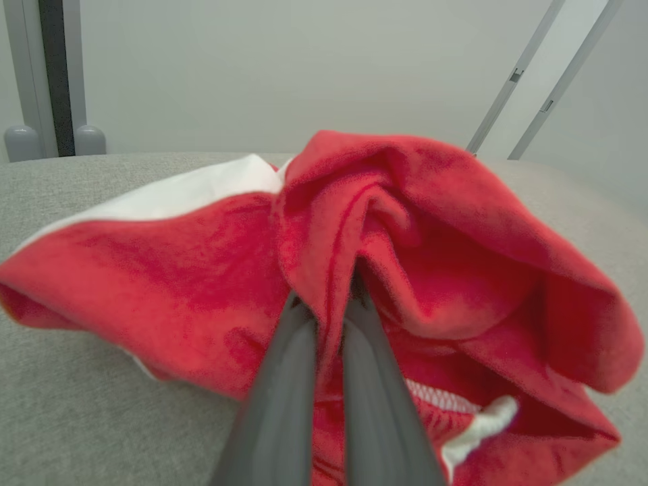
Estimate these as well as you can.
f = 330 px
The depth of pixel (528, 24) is 84 cm.
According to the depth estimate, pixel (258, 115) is 61 cm from the camera.
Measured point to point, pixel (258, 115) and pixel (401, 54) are 34 cm apart.
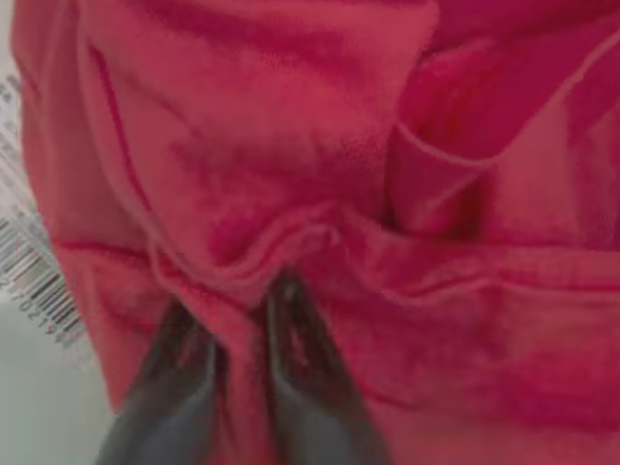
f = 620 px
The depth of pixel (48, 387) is 15 cm.
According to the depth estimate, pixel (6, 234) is 14 cm from the camera.
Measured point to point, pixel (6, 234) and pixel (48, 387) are 4 cm apart.
